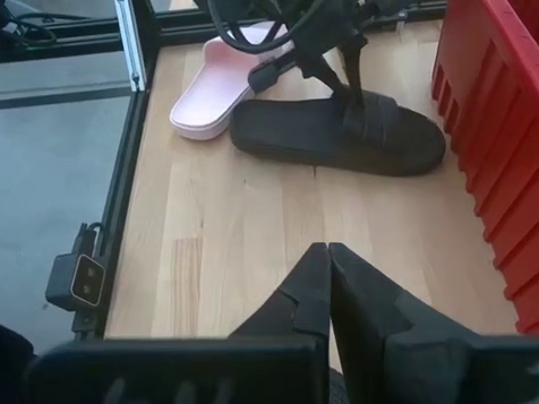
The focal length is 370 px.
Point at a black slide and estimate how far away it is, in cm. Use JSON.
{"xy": [379, 139], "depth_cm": 42.2}
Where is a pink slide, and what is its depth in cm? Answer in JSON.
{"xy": [217, 88], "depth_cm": 51.1}
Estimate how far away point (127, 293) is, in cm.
39.2
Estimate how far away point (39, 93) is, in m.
1.78
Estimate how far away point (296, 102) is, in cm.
48.4
